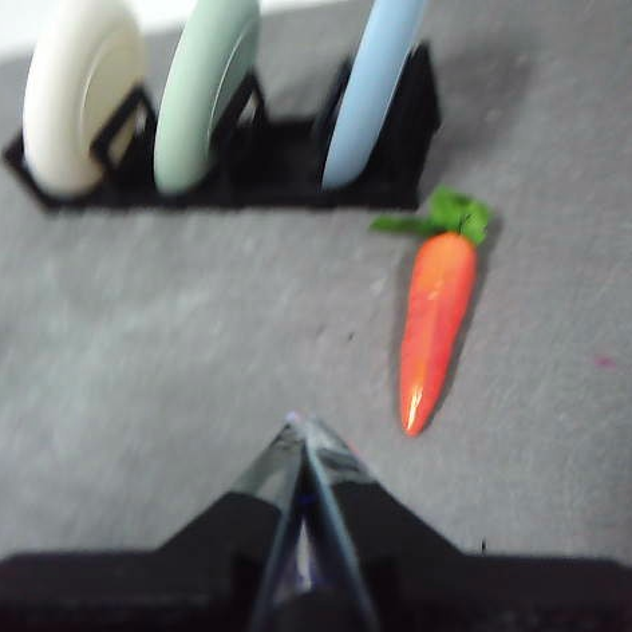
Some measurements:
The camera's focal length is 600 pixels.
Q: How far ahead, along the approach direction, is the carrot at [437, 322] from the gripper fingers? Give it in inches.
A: 9.3 inches
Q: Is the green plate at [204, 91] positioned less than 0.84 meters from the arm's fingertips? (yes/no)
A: yes
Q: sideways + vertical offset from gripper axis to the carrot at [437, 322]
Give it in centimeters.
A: 8.3 centimeters right, 6.6 centimeters down
